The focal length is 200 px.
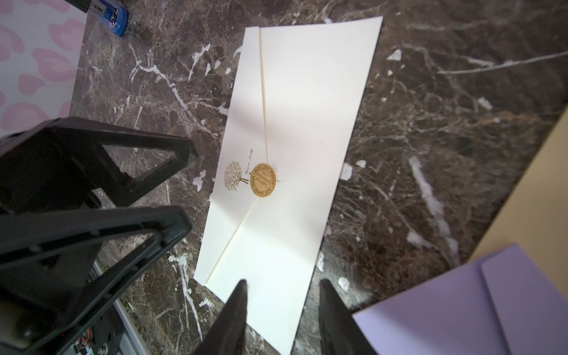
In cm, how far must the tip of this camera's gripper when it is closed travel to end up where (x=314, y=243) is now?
4.8

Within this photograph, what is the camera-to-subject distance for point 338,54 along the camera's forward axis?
134 mm

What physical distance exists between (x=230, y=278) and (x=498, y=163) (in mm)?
190

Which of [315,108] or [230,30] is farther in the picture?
[230,30]

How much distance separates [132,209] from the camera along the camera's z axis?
2.92 inches

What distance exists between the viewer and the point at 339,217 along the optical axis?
0.428 ft

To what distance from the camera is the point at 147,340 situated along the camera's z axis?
0.235m

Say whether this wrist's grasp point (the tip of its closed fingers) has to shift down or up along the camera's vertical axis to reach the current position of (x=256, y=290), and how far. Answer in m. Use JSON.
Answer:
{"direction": "down", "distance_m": 0.034}

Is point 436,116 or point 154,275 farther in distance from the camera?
point 154,275

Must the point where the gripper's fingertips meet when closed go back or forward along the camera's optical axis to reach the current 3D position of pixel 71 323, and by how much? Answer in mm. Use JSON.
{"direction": "back", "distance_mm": 19}

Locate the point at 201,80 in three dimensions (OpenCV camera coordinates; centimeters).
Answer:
(-8.1, -9.3, 20.2)

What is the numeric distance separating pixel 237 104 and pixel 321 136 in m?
0.083

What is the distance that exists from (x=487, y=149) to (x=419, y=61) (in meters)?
0.056

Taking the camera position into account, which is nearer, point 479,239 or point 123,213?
point 123,213

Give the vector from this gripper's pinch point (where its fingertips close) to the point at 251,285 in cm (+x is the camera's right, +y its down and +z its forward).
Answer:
(-2.5, 3.1, 6.7)

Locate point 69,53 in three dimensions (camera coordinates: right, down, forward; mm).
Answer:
(-432, -237, 403)

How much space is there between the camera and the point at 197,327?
19.3 cm

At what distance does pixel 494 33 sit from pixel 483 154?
0.182 ft

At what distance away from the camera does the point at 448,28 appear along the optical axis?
0.348 ft

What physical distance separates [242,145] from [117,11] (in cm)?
29.7

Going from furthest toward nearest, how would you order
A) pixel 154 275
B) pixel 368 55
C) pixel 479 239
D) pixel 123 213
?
pixel 154 275 → pixel 368 55 → pixel 479 239 → pixel 123 213

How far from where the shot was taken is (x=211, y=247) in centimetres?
18.6

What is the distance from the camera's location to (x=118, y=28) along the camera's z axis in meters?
0.285

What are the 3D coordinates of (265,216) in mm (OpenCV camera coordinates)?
(-13, 28, 158)

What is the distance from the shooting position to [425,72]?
0.362 ft

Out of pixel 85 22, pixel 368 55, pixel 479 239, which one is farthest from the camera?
pixel 85 22

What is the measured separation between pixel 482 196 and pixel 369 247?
6.0 centimetres
